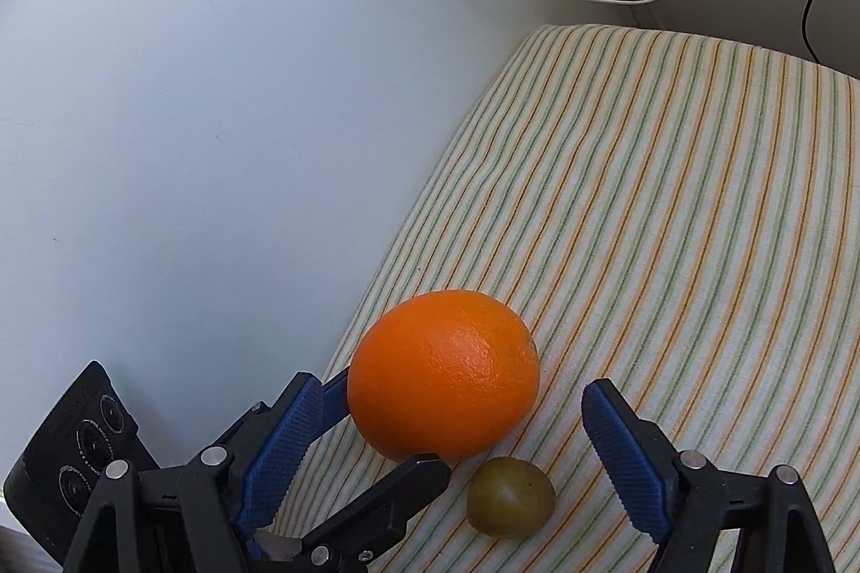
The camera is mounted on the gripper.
Operator: Can you tell how far the striped cloth located at x=705, y=224 is from the camera (m)? A rough figure will do. Leave out the unit.
Robot: 0.11
Operator: i need the depth for the orange located at x=444, y=375
I need it in m. A rough figure will do. Leave out the unit.
Robot: 0.11
Operator: How about the orange located at x=444, y=375, does it exceed 0.03 m across? Yes or no?
Robot: Yes.
